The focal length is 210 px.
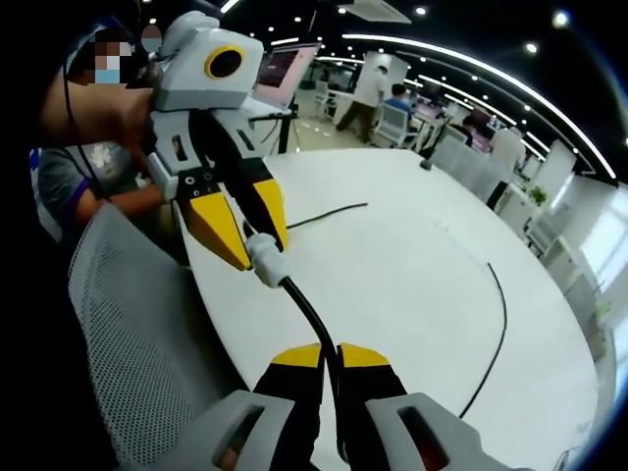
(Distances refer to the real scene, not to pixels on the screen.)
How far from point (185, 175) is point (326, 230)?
327 mm

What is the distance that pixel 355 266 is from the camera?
0.366 meters

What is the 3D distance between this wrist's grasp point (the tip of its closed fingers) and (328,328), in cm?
15.9

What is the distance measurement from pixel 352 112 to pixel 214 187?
3751 mm

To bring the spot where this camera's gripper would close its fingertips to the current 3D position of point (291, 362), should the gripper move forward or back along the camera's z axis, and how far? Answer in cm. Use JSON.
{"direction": "back", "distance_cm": 4.6}

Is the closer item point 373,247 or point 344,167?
point 373,247

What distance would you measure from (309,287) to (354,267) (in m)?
0.094

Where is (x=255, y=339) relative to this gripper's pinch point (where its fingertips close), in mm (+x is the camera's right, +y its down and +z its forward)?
(-92, 64, 115)

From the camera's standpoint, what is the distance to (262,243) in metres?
0.120

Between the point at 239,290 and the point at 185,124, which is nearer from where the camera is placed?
the point at 185,124

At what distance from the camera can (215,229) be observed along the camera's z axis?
10.5 centimetres

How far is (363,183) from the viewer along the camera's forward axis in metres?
0.602

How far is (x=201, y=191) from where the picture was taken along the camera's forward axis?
0.348 ft

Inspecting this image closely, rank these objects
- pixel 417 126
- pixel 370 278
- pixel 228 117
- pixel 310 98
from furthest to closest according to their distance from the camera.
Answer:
pixel 310 98, pixel 417 126, pixel 370 278, pixel 228 117

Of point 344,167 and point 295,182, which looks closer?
point 295,182

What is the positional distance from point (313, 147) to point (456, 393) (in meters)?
2.935

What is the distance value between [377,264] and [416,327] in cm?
13.8

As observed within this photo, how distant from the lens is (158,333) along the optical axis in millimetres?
168

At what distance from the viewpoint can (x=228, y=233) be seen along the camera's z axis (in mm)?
110

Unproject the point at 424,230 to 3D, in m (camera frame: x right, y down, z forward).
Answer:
(0.265, -0.034, 0.500)

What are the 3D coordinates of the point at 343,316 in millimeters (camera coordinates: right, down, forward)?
(30, 108, 291)

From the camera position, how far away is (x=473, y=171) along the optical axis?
36.35 inches

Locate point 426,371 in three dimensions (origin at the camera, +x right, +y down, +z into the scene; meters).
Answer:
(0.156, 0.195, 0.242)

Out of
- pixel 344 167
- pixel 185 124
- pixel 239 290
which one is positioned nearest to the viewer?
pixel 185 124

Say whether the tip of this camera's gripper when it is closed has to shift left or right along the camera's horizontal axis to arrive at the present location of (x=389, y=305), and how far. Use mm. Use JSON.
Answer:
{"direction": "right", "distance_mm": 104}

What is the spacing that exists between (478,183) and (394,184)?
0.717 metres

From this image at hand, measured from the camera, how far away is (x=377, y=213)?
50.0 cm
